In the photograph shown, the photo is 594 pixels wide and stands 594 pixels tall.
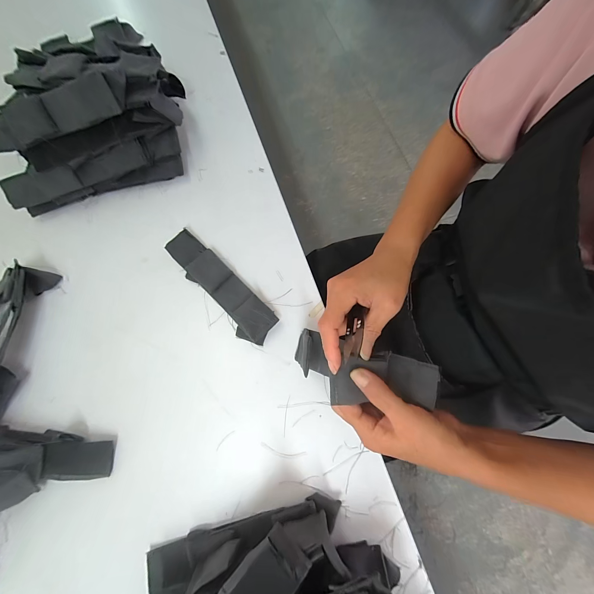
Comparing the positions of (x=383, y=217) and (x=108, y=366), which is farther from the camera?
(x=383, y=217)

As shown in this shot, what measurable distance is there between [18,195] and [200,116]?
0.307 m

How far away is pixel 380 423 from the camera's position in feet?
0.748

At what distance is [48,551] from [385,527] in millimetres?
394

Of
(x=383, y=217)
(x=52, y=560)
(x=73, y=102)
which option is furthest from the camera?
(x=383, y=217)

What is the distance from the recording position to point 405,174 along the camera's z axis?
132.2cm

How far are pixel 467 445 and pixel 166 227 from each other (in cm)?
45.4

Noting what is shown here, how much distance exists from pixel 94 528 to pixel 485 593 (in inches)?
55.10

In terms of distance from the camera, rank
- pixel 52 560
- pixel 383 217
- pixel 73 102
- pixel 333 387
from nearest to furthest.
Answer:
pixel 333 387 < pixel 52 560 < pixel 73 102 < pixel 383 217

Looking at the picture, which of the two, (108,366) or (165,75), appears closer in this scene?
(108,366)

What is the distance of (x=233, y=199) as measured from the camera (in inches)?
17.01

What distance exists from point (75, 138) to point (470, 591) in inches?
67.10

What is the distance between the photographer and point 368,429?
0.749 ft

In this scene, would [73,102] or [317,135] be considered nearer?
[73,102]

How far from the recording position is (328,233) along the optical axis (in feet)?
4.097

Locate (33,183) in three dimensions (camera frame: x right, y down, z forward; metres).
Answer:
(-0.385, -0.166, 0.385)

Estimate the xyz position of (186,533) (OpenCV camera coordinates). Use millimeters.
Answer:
(-130, 279, 310)

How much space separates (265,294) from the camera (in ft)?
1.254

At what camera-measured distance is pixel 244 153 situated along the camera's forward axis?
44.9cm

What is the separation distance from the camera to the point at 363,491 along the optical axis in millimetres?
326

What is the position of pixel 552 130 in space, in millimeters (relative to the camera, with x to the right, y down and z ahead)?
(175, -114, 181)

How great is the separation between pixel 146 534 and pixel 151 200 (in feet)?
1.477

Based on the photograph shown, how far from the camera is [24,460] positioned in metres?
0.300
